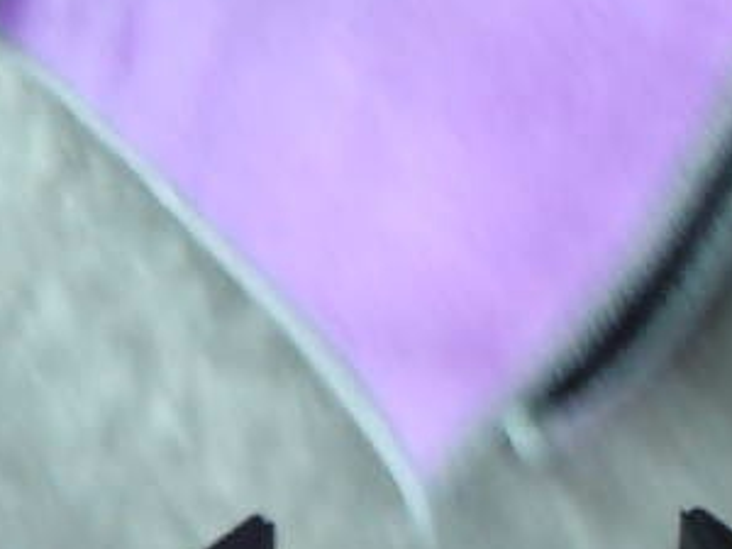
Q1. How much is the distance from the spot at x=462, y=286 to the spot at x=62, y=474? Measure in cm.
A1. 15.0 centimetres

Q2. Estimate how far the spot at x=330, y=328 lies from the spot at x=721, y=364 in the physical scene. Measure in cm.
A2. 8.3 centimetres

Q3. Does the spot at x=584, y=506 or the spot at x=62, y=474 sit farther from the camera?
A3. the spot at x=62, y=474

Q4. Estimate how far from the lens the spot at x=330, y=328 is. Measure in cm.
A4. 22.8 centimetres

